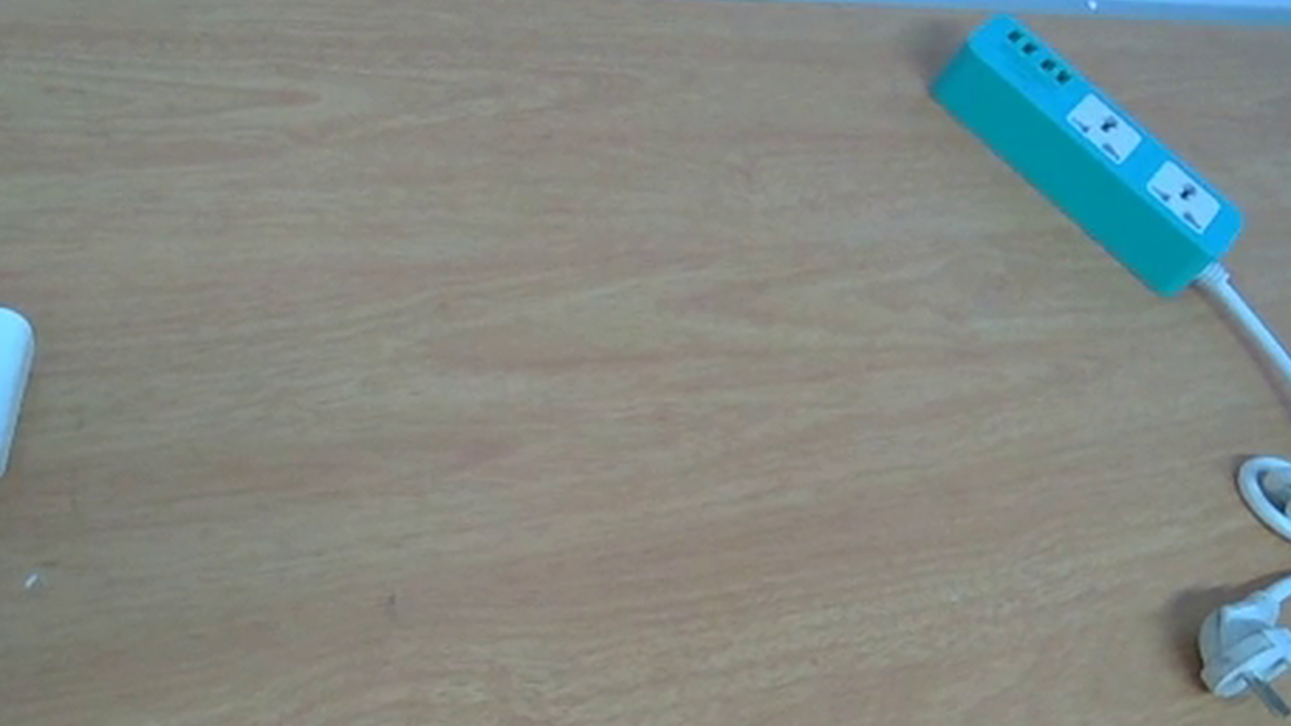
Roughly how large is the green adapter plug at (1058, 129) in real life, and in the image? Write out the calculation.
Actual size ≈ 15.4 cm
Edge pixels: (961, 45), (1210, 262)
Size in the image = √((1210 - 961)² + (262 - 45)²) = 330 px
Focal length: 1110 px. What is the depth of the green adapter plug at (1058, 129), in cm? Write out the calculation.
Depth = focal length · actual size / size in the image = 1110 · 15.4 / 330 = 51.8 cm
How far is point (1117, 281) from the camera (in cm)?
52.6
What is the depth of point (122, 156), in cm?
37.8
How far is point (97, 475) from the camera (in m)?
0.323
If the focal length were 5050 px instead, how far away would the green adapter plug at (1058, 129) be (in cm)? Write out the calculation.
Depth = focal length · actual size / size in the image = 5050 · 15.4 / 330 = 235.7 cm
